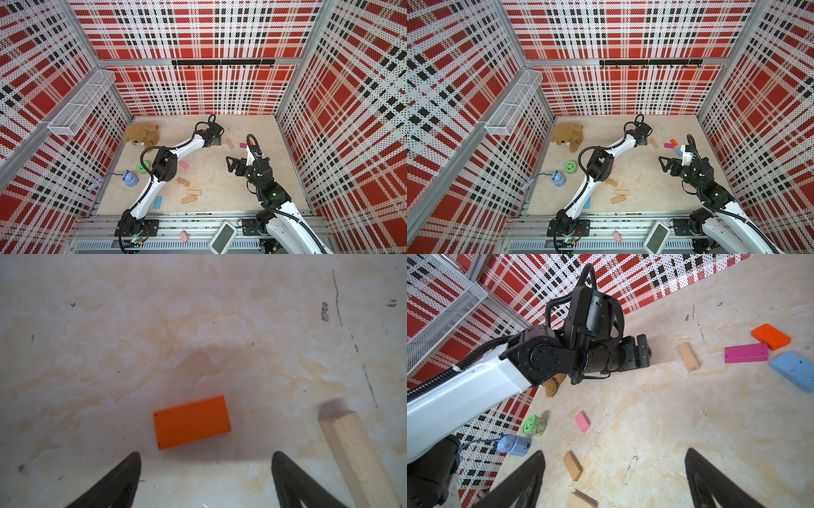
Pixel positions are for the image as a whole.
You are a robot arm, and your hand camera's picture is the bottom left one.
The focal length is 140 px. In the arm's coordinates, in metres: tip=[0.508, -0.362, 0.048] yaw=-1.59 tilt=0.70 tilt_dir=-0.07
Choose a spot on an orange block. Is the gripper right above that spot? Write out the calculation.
Orange block: at (191, 421)
Where the gripper would land: (204, 449)
Error right in the picture ≈ -0.010 m
Error up in the picture ≈ 0.022 m
Picture right, in the arm's axes = (cos(yaw), sin(yaw)) = (cos(-1.59), sin(-1.59)) = (-0.019, -1.000)
Picture up, in the arm's axes = (-sin(yaw), cos(yaw)) = (1.000, -0.019)
Move = error right × picture right + error up × picture up = -0.010 × (-0.019, -1.000) + 0.022 × (1.000, -0.019) = (0.022, 0.010) m
Target = tip + move = (0.508, -0.362) + (0.022, 0.010) = (0.530, -0.352) m
Distance to move = √(0.022² + 0.010²) = 0.024 m
Lined up (within 0.02 m)? 0.024 ≥ 0.02, so no
